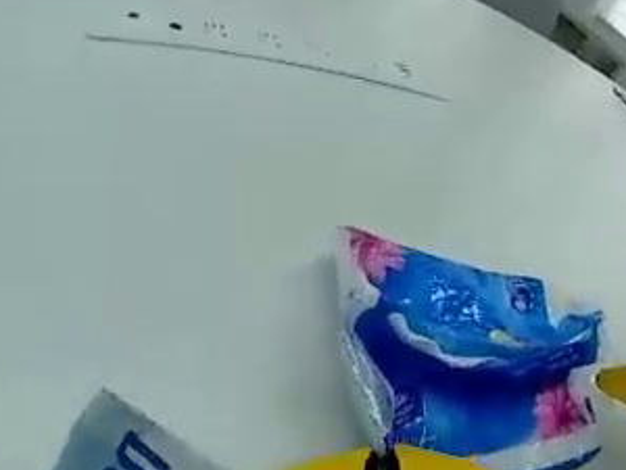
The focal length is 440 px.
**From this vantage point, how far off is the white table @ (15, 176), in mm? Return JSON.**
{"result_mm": 155}

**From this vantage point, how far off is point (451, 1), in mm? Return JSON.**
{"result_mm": 744}

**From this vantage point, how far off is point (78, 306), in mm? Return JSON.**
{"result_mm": 134}

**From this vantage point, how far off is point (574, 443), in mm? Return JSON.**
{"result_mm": 151}

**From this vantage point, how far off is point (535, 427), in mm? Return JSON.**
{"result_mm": 143}

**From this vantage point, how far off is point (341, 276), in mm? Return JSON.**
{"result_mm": 167}

